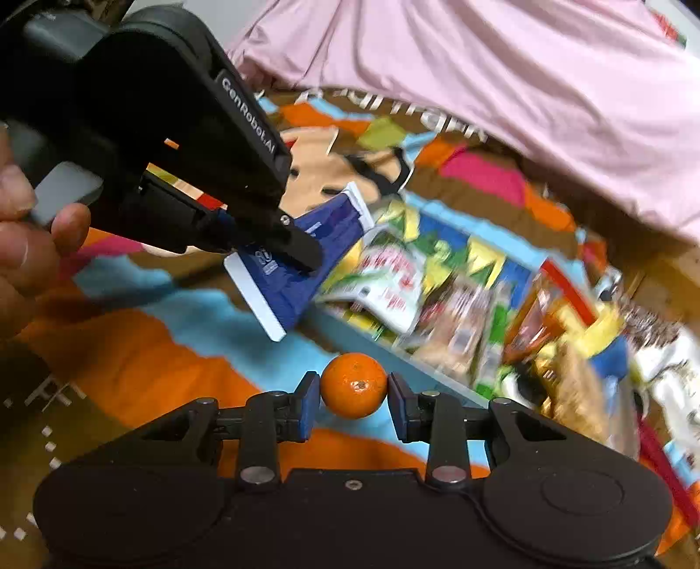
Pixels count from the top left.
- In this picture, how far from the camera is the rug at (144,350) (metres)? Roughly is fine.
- ~0.16 metres
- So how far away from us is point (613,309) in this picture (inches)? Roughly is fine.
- ~13 inches
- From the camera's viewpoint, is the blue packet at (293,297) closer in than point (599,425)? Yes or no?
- yes
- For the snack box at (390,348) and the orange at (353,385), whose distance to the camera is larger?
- the snack box
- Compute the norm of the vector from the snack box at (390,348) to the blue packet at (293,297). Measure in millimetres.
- ~85 millimetres
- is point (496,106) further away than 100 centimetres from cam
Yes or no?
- no
